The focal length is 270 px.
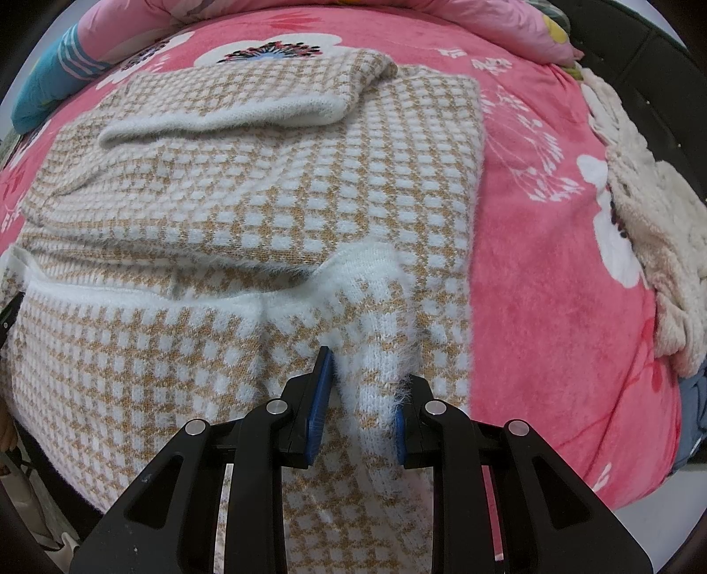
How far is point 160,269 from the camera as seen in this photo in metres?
0.15

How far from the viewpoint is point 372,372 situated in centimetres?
9.2

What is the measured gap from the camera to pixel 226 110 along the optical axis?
0.16m

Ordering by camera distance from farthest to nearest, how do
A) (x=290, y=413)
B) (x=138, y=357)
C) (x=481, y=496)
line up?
(x=138, y=357) > (x=290, y=413) > (x=481, y=496)

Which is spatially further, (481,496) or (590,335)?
(590,335)

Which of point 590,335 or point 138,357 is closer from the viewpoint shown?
point 138,357

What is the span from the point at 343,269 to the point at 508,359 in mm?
129

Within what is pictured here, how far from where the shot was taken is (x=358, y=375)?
0.309ft

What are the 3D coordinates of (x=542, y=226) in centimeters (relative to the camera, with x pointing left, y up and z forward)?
(-15.0, 5.3, 18.6)

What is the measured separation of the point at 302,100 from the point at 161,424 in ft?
0.77

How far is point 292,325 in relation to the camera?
0.14 metres

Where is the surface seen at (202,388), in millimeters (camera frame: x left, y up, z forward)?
(85, -53, 123)

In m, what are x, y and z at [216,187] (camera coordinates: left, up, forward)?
(0.094, 0.067, 0.152)

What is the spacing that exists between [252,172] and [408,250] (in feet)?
0.39

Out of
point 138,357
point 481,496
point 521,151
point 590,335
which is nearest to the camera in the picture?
point 481,496

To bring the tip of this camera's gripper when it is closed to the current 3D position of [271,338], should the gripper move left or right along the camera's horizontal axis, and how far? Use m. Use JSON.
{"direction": "left", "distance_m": 0.049}

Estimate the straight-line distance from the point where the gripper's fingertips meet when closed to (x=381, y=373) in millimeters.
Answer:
39

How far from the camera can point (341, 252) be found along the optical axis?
0.13 metres

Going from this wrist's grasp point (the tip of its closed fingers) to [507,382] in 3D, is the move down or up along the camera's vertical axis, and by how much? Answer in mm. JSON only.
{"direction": "down", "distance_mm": 26}

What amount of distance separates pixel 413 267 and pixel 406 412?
0.258 ft

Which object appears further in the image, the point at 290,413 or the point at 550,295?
the point at 550,295

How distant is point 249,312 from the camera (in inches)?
5.45

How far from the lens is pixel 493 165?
21.2 cm

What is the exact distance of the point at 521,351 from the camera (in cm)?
16.5

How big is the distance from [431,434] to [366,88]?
262 millimetres

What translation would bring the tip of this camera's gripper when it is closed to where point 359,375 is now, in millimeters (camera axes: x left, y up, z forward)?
(2, 7, -35)

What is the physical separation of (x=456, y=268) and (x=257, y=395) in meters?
0.13
